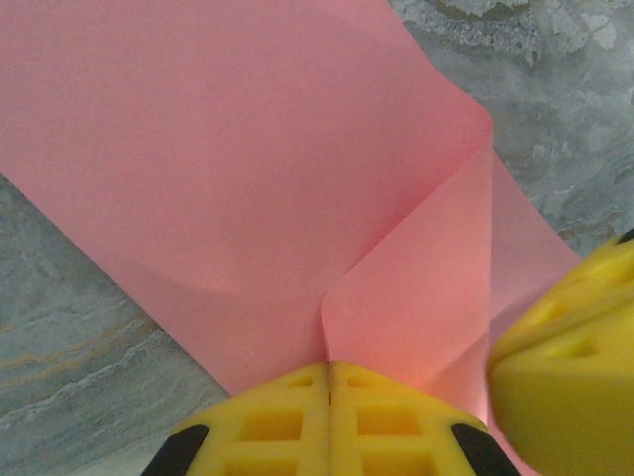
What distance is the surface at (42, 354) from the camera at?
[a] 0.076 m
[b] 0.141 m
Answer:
[a] 0.076 m
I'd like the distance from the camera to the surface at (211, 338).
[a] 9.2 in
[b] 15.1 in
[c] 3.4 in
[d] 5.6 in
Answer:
[c] 3.4 in
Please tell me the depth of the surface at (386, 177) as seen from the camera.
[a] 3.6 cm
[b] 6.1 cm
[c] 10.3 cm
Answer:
[c] 10.3 cm
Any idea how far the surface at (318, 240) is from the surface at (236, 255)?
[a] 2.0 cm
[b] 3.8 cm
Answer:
[a] 2.0 cm
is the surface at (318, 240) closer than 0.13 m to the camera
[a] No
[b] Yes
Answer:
[b] Yes
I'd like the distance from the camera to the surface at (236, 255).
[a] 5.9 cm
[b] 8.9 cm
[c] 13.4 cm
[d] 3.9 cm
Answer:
[b] 8.9 cm
